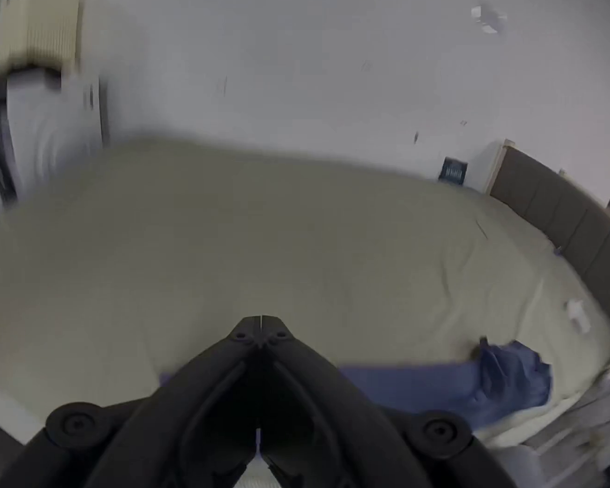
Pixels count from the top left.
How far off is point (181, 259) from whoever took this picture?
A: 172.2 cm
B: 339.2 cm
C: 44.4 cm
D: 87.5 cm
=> C
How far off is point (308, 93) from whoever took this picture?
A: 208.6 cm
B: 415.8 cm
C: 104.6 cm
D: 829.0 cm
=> C
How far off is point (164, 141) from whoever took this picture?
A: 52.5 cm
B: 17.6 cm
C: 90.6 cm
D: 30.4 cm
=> C
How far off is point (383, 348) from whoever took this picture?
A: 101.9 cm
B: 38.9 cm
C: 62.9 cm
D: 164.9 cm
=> B
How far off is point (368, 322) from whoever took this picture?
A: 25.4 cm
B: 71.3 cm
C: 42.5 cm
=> C
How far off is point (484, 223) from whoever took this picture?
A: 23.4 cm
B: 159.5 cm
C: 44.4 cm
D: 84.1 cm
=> D
